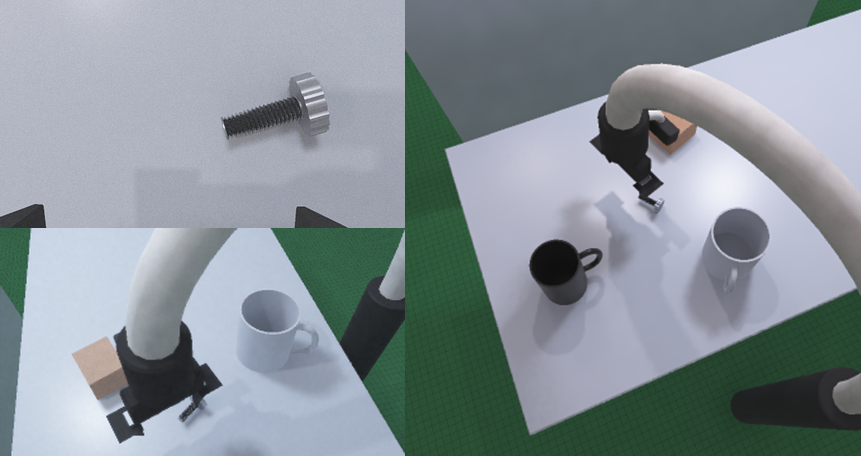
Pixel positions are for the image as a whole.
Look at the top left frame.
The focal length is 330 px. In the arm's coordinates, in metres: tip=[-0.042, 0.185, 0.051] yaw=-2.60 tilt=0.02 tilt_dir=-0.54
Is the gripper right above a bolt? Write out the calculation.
Bolt: pixel (287, 110)
Spot straight below the gripper: (184, 146)
Gap right in the image ≈ 0.048 m
Gap up in the image ≈ 0.024 m
Image right, in the arm's axes = (cos(yaw), sin(yaw)) = (cos(-2.60), sin(-2.60)) = (-0.857, -0.516)
Image up, in the arm's axes = (-sin(yaw), cos(yaw)) = (0.516, -0.857)
Move = gap right * image right + gap up * image up = 0.048 * (-0.857, -0.516) + 0.024 * (0.516, -0.857) = (-0.029, -0.045) m
Goal = tip + move = (-0.042, 0.185) + (-0.029, -0.045) = (-0.071, 0.140) m
Distance to move = sqrt((-0.029)^2 + (-0.045)^2) = 0.054 m
Lined up (within 0.02 m)? 0.054 >= 0.02, so no
